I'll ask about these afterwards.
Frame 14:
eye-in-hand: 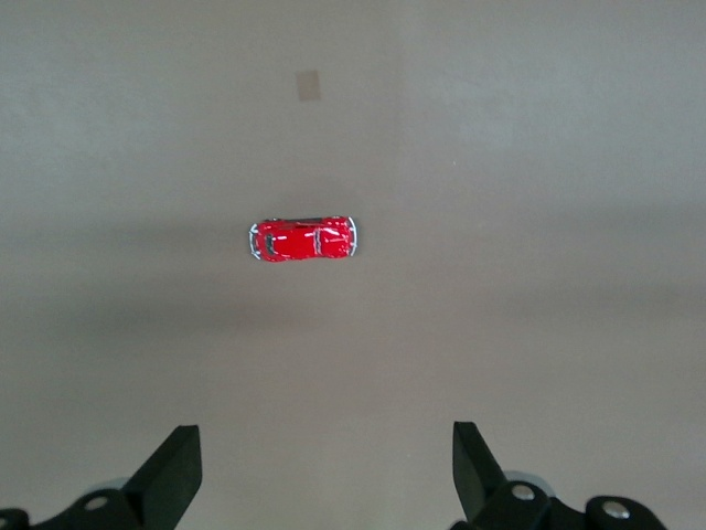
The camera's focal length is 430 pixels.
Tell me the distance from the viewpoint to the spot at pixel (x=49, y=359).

about 50.8 centimeters

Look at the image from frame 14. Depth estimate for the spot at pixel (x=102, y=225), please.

about 47.2 centimeters

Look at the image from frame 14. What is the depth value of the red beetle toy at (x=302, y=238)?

about 46.1 centimeters

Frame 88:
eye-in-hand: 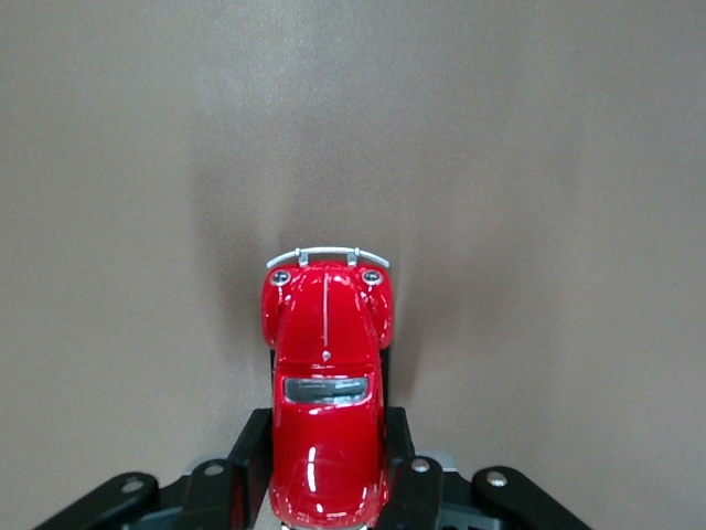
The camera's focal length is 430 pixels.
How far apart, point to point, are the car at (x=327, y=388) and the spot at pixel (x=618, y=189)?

about 13.1 centimeters

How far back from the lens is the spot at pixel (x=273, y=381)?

about 15.8 centimeters

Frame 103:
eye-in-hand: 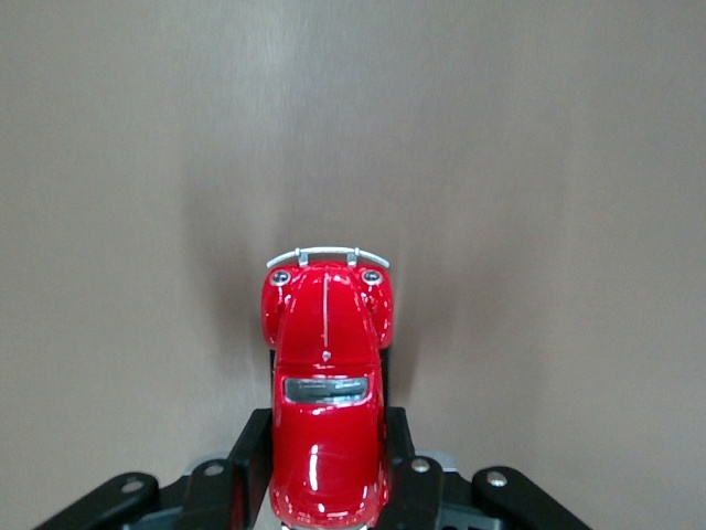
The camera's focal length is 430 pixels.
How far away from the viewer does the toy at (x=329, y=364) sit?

about 13.7 centimeters

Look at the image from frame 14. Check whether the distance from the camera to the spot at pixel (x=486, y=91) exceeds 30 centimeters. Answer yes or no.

yes

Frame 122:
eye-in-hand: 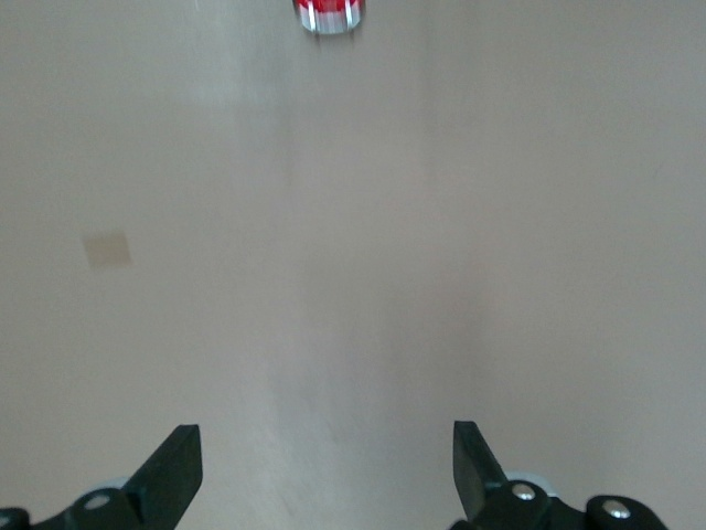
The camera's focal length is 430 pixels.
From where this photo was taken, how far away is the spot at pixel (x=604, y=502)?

about 9.7 centimeters

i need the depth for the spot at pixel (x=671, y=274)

about 34.5 centimeters

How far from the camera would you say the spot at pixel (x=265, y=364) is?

about 32.8 centimeters

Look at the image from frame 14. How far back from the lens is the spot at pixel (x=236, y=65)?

about 44.0 centimeters

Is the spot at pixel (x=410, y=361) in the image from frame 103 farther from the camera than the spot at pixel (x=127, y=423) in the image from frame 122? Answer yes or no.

no

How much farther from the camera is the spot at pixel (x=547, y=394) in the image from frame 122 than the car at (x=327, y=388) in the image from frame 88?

21.5 centimeters

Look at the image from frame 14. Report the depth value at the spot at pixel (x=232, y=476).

about 56.7 centimeters

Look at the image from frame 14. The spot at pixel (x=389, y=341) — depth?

about 53.1 centimeters

